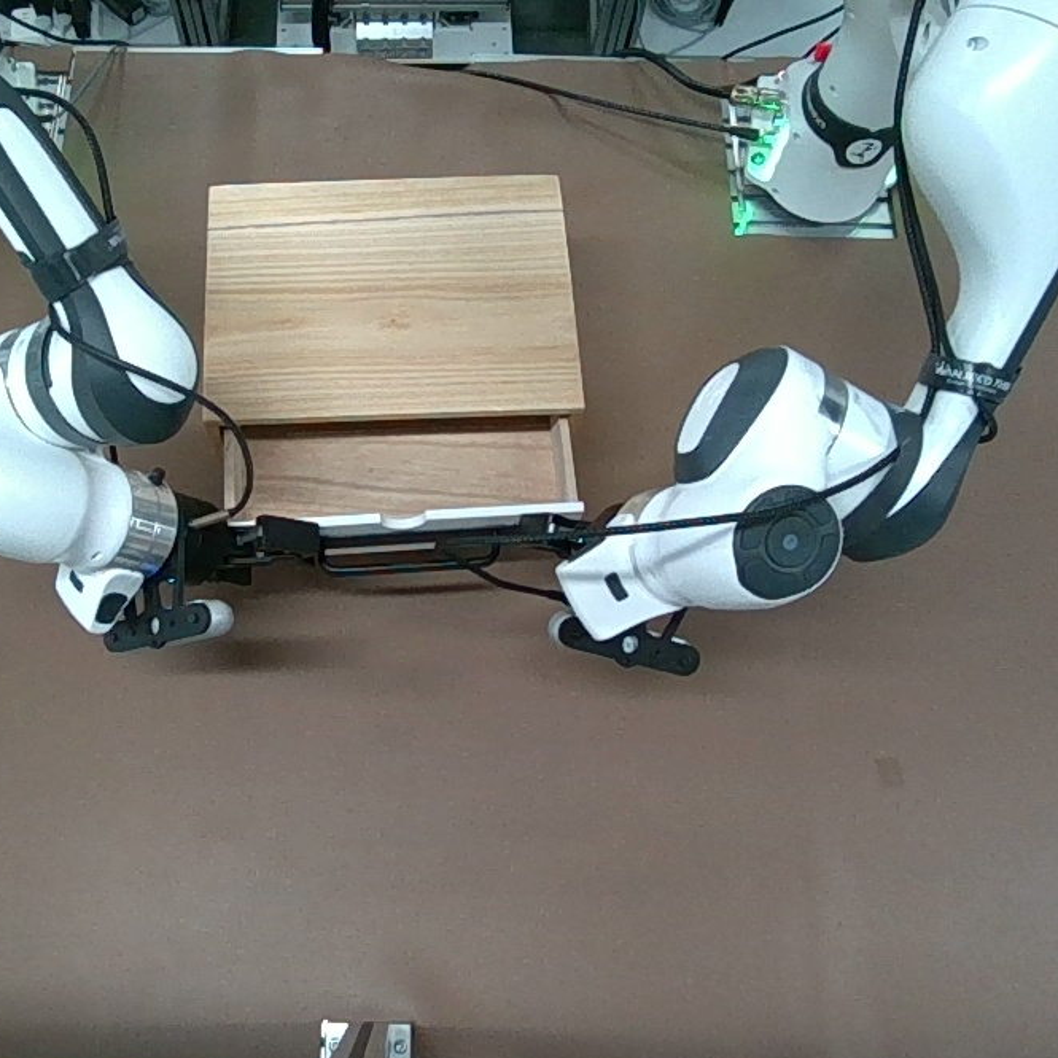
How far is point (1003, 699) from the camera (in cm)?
107.3
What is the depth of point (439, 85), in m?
1.313
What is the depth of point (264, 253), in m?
0.994
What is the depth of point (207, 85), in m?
1.330
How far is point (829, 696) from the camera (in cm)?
107.5
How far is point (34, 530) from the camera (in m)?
0.717
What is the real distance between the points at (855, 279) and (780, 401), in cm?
70.3
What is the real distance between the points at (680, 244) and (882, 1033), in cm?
88.2
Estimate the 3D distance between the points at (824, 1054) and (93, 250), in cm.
92.7
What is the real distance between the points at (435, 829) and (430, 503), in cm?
32.3
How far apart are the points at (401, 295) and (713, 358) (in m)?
0.426
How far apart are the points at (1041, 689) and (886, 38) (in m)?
0.674
